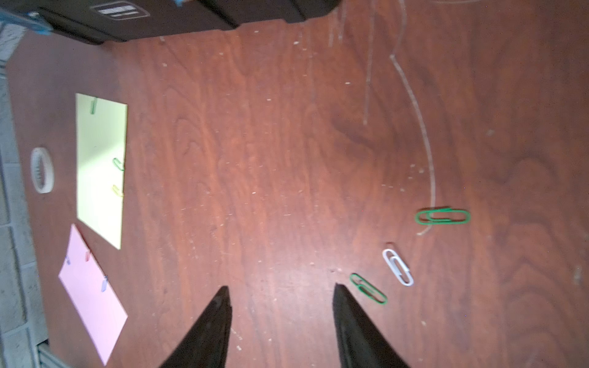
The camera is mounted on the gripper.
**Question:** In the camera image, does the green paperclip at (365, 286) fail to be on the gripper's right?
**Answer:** no

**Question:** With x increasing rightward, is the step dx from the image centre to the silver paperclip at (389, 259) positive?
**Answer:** yes

